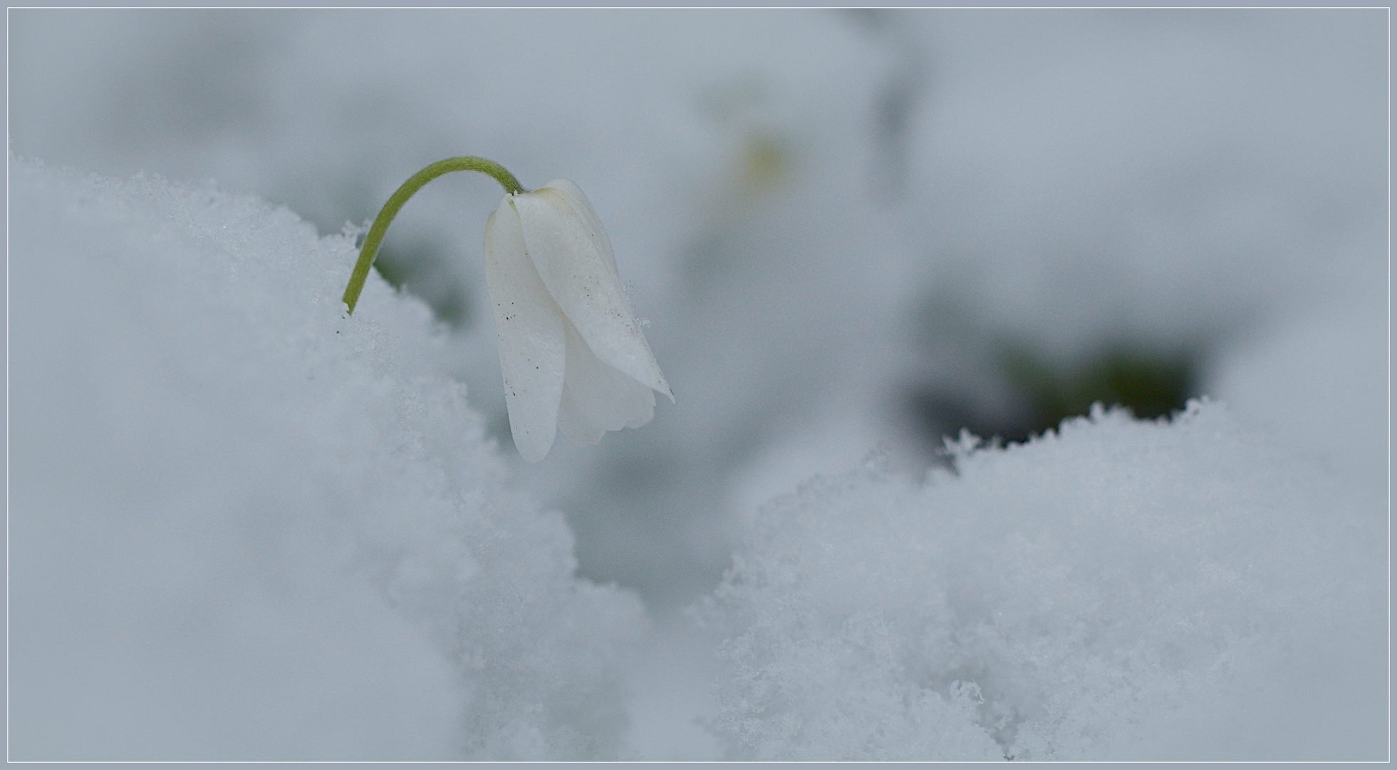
> Give me the range from the camera to the white petal seen at (524,336).
[A] 3.2cm
[B] 7.8cm
[C] 2.1cm
[D] 5.0cm
[B] 7.8cm
> Does the surface at (446,222) lie beyond 30cm of the camera?
[A] No
[B] Yes
[A] No
> How much farther away does the surface at (248,98) sit than the surface at (162,638)?
[A] 2.9cm
[B] 6.0cm
[C] 12.3cm
[B] 6.0cm
> How far apart are the drooping flower head seen at (551,312) and the green stem seen at (402,199) in real space, point to point?
[A] 9.4cm
[B] 2.5cm
[C] 4.8cm
[D] 1.3cm
[D] 1.3cm
> At what distance from the camera does the green stem seen at (402,199) appear?
[A] 13.5cm
[B] 22.8cm
[C] 4.8cm
[D] 8.0cm
[D] 8.0cm
